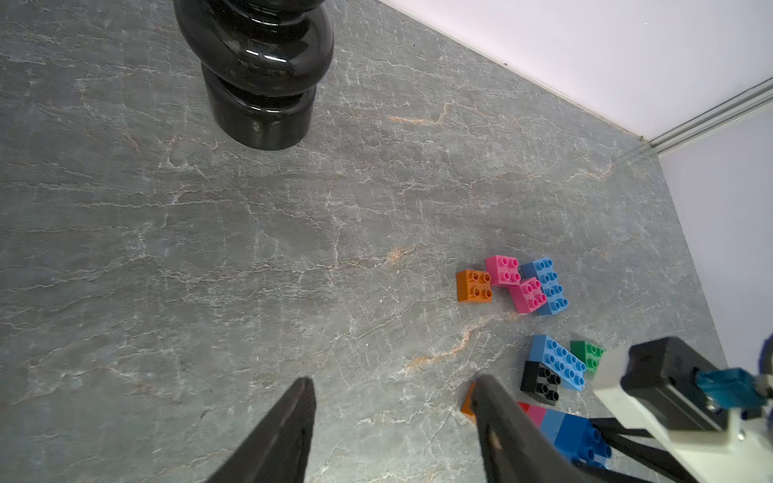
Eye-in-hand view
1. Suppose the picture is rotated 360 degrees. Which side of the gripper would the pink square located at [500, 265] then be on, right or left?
right
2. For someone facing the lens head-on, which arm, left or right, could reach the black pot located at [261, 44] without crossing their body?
right
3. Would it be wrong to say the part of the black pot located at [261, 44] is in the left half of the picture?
no
